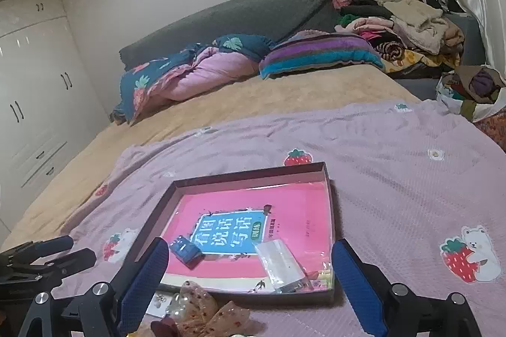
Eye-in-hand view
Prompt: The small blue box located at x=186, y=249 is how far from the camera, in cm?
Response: 32.0 cm

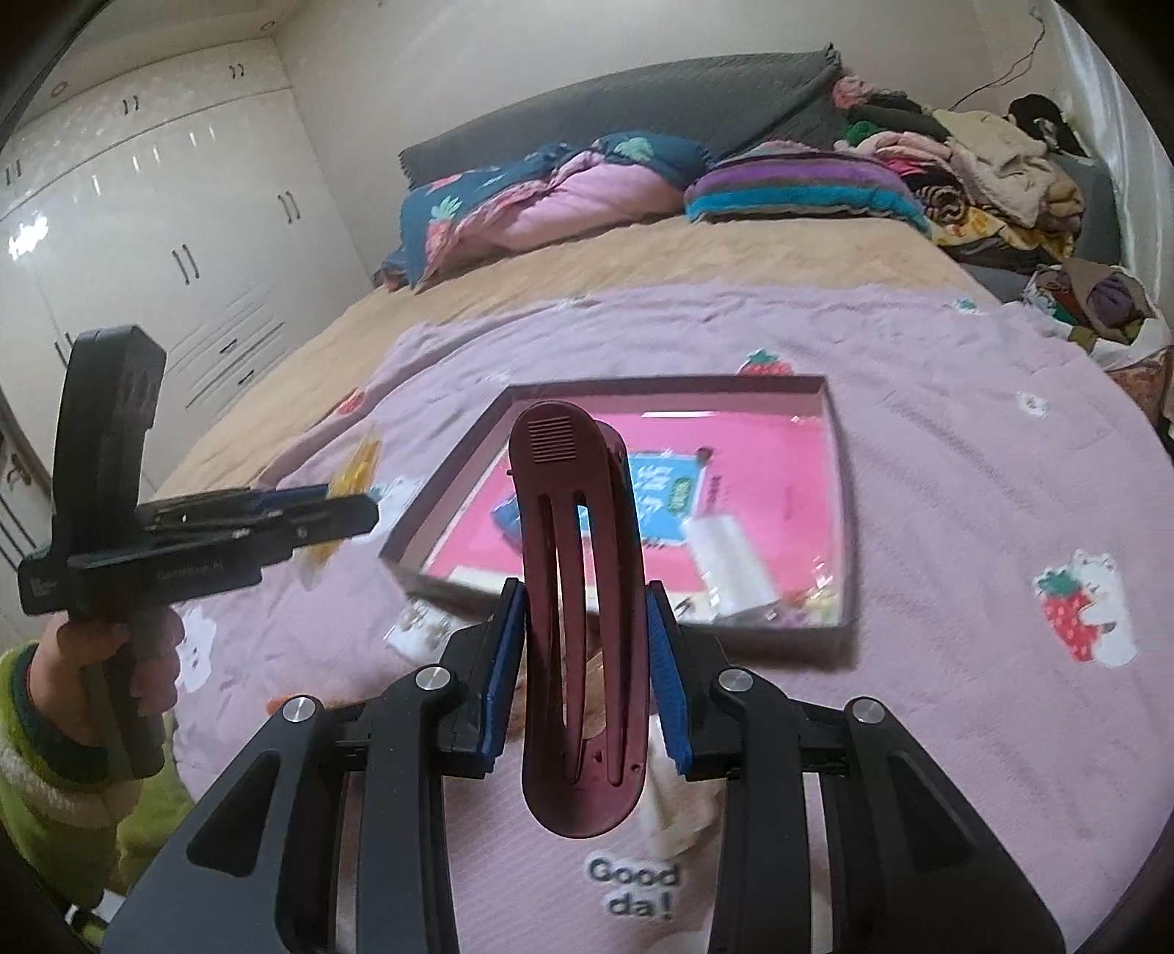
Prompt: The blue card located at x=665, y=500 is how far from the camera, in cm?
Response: 32.0 cm

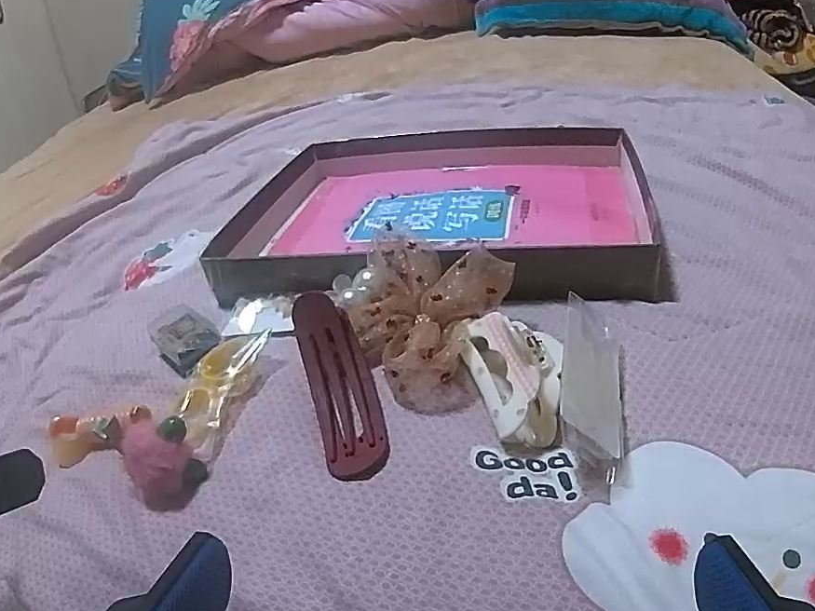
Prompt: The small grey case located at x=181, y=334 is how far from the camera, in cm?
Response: 33.1 cm

